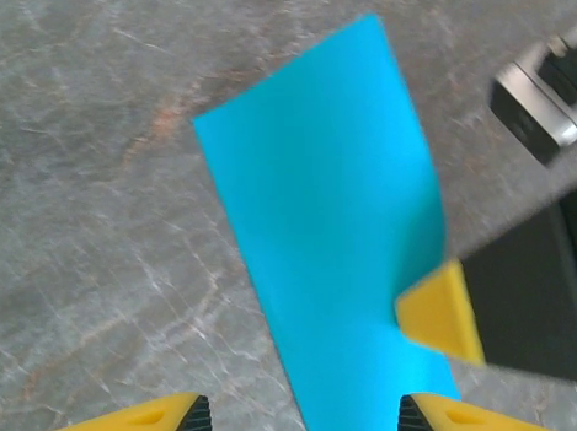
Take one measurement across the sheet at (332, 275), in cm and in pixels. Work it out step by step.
Physical span ~ 8.6 cm
Opposite edges: (260, 303), (444, 234)
Span in the image = sqrt((444 - 260)**2 + (303 - 234)**2) = 197 px
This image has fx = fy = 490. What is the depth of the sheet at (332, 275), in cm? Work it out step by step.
Distance from the camera = focal length * physical span / span in the image = 490 * 8.6 / 197 = 21.4 cm
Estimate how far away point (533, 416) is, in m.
0.300
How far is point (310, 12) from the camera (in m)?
0.265
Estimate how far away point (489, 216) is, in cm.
31.1
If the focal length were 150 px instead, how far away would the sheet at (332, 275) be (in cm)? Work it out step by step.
Distance from the camera = focal length * physical span / span in the image = 150 * 8.6 / 197 = 6.5 cm
